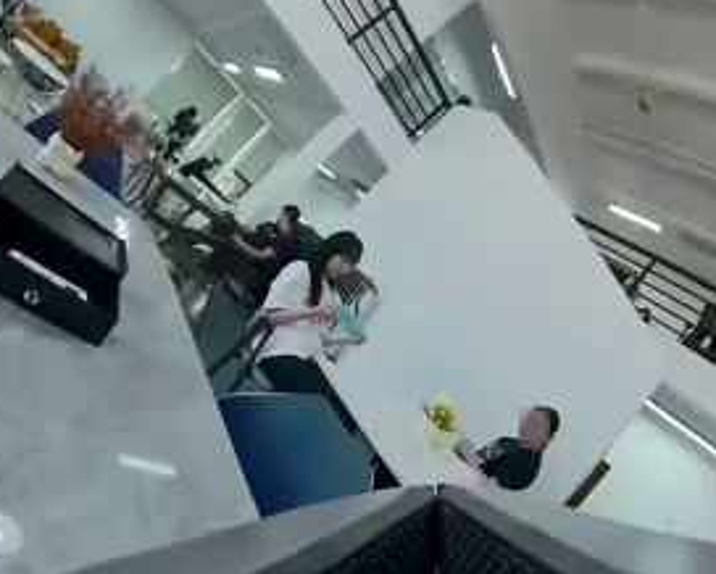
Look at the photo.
Say how far the surface at (359,222) is from the surface at (556,290).
[A] 8 ft [B] 4 ft
[A] 8 ft
What's the camera depth reading for the surface at (630,509)?
[A] 34 ft [B] 19 ft [C] 10 ft [D] 6 ft
[C] 10 ft
The surface at (430,80) vs the surface at (659,372), which is nearer the lens?
[A] the surface at (430,80) [B] the surface at (659,372)
[B] the surface at (659,372)
Along the viewing direction, how far away is the surface at (359,222)?
[A] 9 ft [B] 14 ft
[B] 14 ft
Which is closer to where the photo was taken from, the surface at (614,122) or the surface at (346,1)?
[A] the surface at (346,1) [B] the surface at (614,122)
[A] the surface at (346,1)
i need the depth for the surface at (556,290)
[A] 4 ft [B] 43 ft [C] 9 ft [D] 20 ft
[C] 9 ft
How far from the surface at (430,80) is the surface at (630,509)?
[A] 10 ft [B] 18 ft
[B] 18 ft
